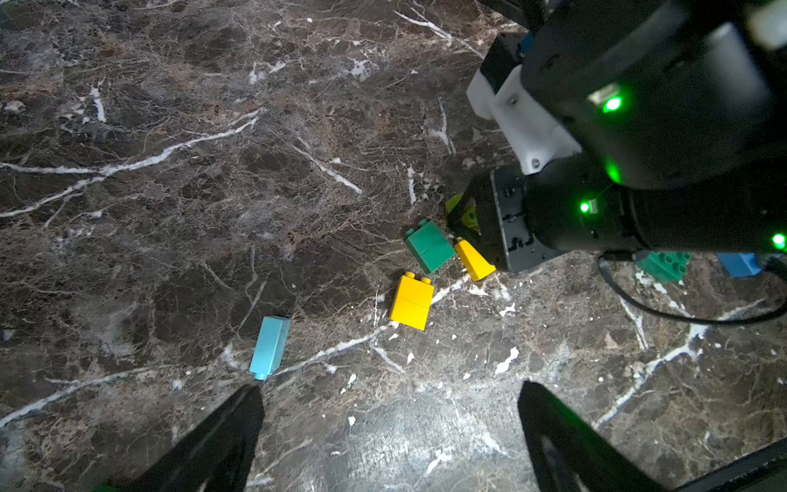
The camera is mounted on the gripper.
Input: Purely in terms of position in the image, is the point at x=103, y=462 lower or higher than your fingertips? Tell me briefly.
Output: In the image, the point at x=103, y=462 appears lower than the fingertips.
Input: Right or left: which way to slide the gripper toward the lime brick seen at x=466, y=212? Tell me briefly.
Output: Right, I think.
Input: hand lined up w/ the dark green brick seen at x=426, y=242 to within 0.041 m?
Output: no
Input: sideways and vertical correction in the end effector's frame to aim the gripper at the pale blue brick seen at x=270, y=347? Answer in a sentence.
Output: It's 0.089 m left and 0.078 m down in the gripper's frame.
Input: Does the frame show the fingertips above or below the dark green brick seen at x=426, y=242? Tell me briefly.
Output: The fingertips appear below the dark green brick seen at x=426, y=242 in the frame.
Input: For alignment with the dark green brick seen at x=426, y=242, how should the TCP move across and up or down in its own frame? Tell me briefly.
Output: Go 0.039 m right and 0.034 m down.
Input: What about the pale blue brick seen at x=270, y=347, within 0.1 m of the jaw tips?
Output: no
